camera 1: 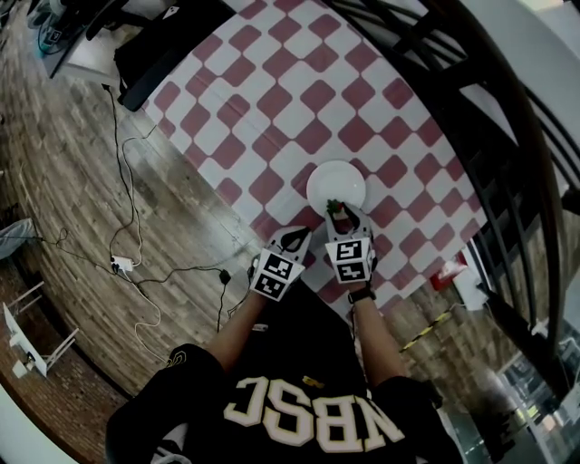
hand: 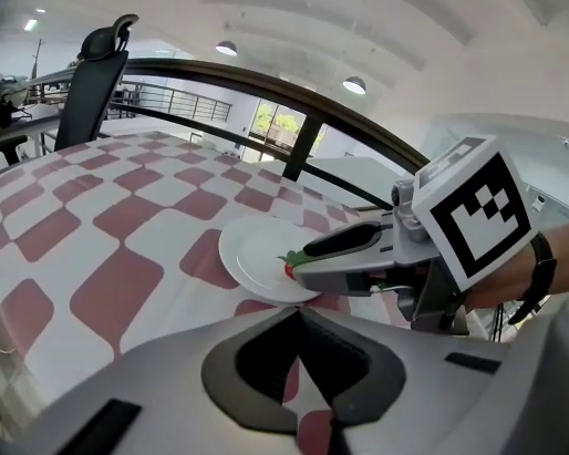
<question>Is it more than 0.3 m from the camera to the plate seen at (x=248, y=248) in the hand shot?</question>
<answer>No</answer>
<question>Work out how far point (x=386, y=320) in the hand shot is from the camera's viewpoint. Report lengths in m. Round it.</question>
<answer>0.19</answer>
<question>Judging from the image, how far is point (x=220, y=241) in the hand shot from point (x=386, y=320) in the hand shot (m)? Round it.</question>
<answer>0.24</answer>
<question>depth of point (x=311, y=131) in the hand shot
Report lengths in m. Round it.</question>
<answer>0.51</answer>
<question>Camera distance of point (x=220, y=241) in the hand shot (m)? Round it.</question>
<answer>0.19</answer>
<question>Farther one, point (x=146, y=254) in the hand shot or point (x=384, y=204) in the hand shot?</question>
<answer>point (x=384, y=204) in the hand shot</answer>
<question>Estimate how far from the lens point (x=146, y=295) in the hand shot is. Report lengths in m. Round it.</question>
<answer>0.12</answer>
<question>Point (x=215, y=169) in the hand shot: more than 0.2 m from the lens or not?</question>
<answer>Yes</answer>
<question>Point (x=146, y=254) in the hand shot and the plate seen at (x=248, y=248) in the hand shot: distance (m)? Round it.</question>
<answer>0.12</answer>
